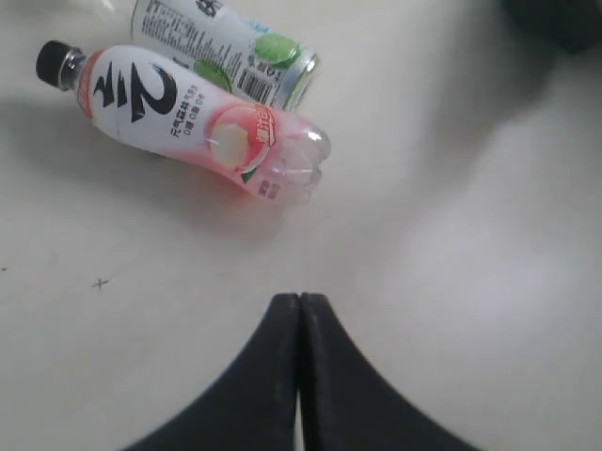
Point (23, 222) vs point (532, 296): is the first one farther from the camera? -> no
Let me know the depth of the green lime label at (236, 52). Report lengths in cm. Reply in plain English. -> 35.0 cm from the camera.
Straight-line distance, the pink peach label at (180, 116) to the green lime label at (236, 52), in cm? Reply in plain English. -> roughly 7.7 cm
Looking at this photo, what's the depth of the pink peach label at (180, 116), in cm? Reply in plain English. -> Somewhere near 30.9 cm.
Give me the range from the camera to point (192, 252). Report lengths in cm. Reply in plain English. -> Point (192, 252) sits about 32.7 cm away.
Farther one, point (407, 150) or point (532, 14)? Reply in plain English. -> Point (532, 14), I'd say.
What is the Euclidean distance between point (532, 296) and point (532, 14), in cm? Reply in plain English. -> I get 36.8 cm.
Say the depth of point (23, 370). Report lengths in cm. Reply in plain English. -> Close to 26.4 cm.
